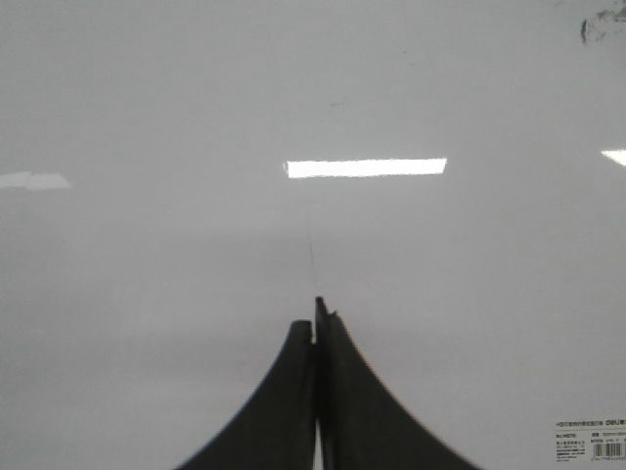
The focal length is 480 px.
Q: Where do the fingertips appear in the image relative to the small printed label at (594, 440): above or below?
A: The fingertips appear above the small printed label at (594, 440) in the image.
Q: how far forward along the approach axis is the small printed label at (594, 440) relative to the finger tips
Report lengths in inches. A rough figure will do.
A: Approximately 6 inches.
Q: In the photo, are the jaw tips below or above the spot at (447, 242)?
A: The jaw tips appear below the spot at (447, 242) in the photo.
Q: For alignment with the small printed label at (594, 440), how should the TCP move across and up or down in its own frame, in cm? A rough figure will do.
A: It's 19 centimeters to the right and 18 centimeters down in the gripper's frame.
